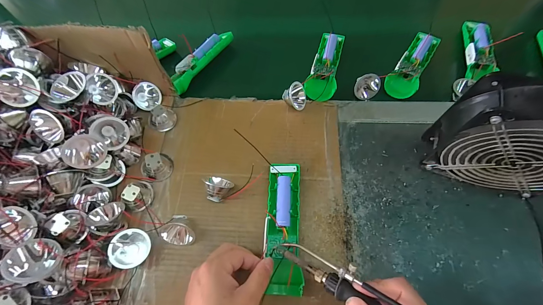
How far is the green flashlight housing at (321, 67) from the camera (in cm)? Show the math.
Endpoints: (328, 33), (317, 101)
True size: about 12.0 cm
Size in pixels = sqrt((328 - 317)^2 + (101 - 33)^2) = 69 px
Focal length: about 250 px
Distance from the camera = focal length * true size / size in pixels = 250 * 12.0 / 69 = 43.5 cm
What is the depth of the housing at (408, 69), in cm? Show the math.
Endpoints: (425, 33), (394, 98)
True size: about 12.3 cm
Size in pixels = sqrt((425 - 394)^2 + (98 - 33)^2) = 72 px
Distance from the camera = focal length * true size / size in pixels = 250 * 12.3 / 72 = 42.7 cm
